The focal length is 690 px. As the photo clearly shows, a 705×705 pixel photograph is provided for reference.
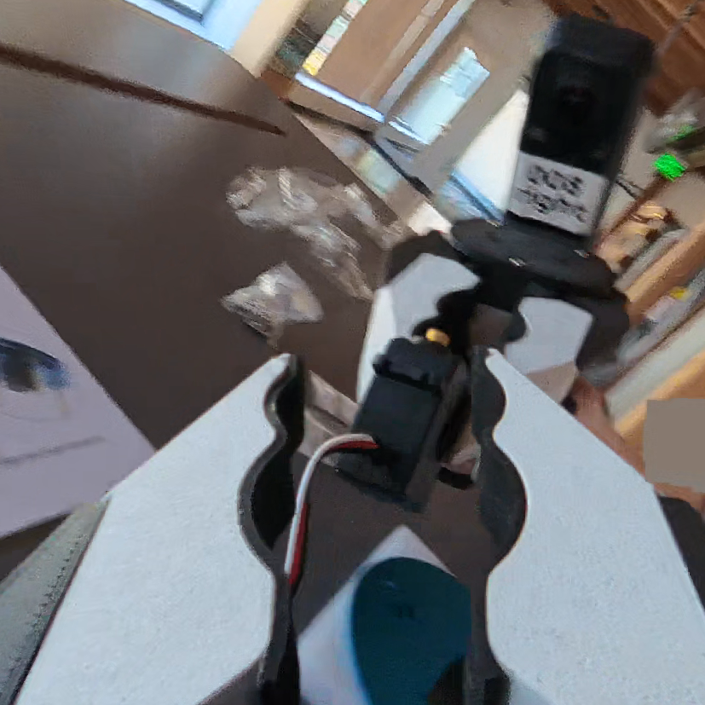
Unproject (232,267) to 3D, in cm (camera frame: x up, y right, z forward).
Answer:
(5.0, -7.4, 45.5)

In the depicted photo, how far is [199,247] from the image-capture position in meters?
0.442

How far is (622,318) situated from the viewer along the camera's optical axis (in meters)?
0.255

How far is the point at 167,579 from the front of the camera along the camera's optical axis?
81 mm

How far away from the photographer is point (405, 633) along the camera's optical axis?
25.2cm

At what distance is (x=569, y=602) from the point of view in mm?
74

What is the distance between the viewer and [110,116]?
1.670 ft

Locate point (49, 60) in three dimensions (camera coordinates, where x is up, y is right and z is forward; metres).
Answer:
(0.196, -0.205, 0.514)

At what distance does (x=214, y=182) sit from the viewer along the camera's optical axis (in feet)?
1.823

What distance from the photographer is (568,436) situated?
0.103m

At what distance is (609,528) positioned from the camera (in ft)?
0.278
